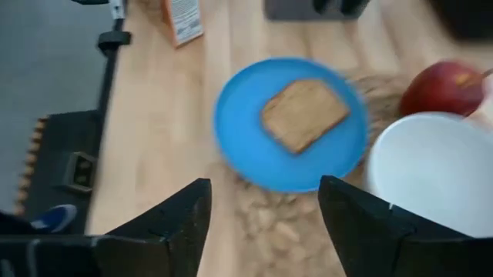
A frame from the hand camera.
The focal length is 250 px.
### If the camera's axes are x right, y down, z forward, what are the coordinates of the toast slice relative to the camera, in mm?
(83, -41, 339)

